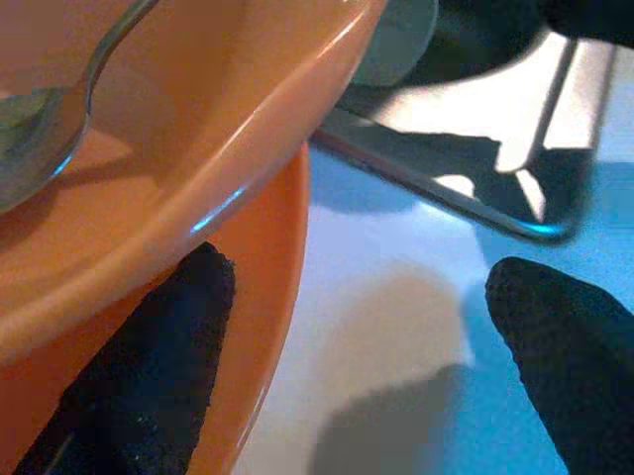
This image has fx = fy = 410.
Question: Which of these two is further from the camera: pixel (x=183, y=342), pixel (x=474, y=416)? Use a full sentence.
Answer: Of the two, pixel (x=183, y=342) and pixel (x=474, y=416), the farther is pixel (x=474, y=416).

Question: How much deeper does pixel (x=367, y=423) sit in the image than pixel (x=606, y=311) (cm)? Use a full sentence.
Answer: In this image, pixel (x=367, y=423) is behind pixel (x=606, y=311) by roughly 4.0 cm.

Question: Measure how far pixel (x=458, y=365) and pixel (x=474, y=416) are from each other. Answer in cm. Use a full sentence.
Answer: Going straight from pixel (x=458, y=365) to pixel (x=474, y=416) covers 1.4 cm.

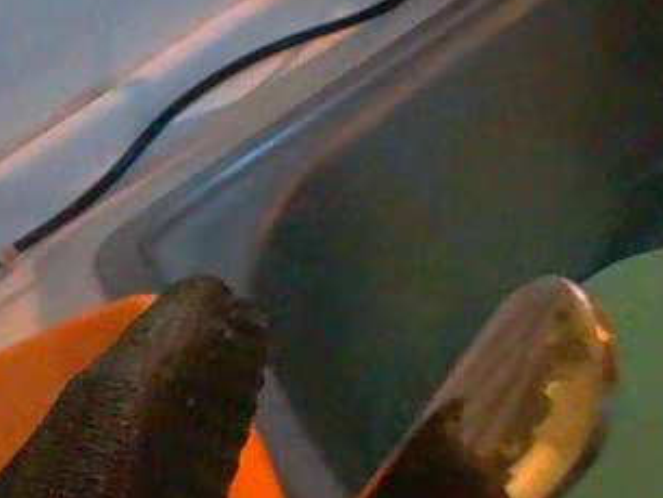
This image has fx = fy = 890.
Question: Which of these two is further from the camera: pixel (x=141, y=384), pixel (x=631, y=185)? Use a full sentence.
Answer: Of the two, pixel (x=141, y=384) and pixel (x=631, y=185), the farther is pixel (x=631, y=185).

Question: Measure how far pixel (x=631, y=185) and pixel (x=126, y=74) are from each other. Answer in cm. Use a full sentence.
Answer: Going straight from pixel (x=631, y=185) to pixel (x=126, y=74) covers 25.6 cm.

